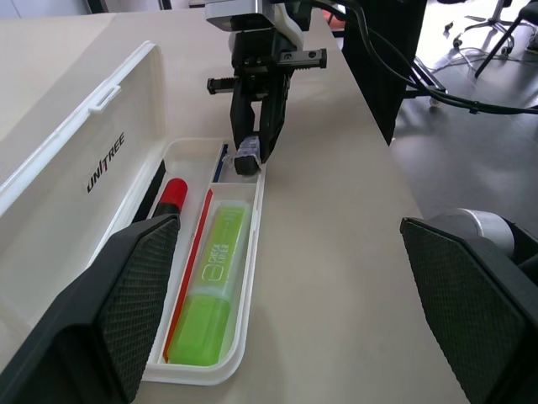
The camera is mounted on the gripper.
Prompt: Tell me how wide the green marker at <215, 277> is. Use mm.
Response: About 25 millimetres.

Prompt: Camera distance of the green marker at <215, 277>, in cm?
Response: About 19.6 centimetres from the camera.

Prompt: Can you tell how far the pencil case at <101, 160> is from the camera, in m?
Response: Its depth is about 0.194 metres.

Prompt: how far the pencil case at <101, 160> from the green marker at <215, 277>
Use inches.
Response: The distance is about 3.8 inches.

